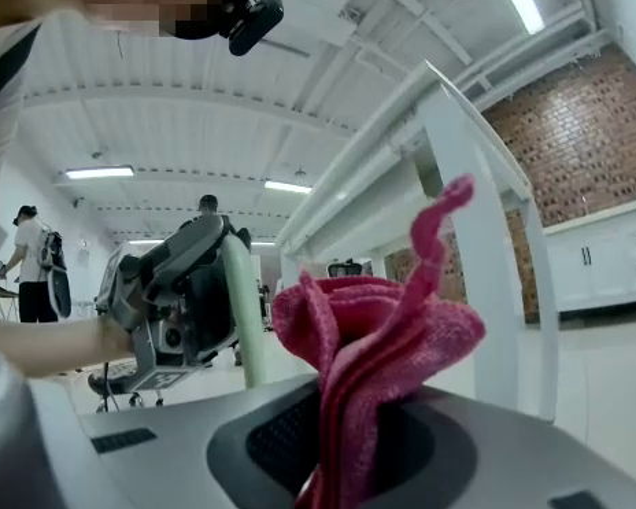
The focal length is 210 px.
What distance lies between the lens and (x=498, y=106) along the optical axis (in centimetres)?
159.8

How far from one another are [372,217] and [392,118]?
206 millimetres

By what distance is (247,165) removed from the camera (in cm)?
347.2

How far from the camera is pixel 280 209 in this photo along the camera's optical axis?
17.004 feet

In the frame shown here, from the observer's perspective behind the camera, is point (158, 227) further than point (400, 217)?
Yes

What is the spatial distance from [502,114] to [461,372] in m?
2.699

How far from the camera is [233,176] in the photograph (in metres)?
3.721

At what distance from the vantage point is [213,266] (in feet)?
0.673

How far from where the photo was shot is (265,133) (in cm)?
283.1

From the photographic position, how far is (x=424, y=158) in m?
0.338

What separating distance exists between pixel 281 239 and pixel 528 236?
85.7 centimetres

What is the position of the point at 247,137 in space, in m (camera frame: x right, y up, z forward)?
(-1.070, 1.730, 2.866)

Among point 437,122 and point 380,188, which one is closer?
point 437,122

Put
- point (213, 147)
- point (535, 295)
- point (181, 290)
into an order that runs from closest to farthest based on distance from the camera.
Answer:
point (181, 290) < point (535, 295) < point (213, 147)

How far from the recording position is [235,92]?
2113 mm

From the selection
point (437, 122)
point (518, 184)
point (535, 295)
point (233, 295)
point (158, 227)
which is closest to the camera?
point (233, 295)

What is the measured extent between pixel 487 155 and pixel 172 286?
1.693ft

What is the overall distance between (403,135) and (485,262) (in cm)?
23.4

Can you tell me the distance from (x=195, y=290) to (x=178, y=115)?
3273mm

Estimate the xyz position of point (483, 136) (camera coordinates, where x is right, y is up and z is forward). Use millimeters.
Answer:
(284, 218, 276)

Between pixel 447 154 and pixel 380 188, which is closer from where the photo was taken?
pixel 447 154

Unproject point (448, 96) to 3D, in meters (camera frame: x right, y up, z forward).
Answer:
(0.171, 0.223, 0.216)

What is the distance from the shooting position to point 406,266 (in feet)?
9.337
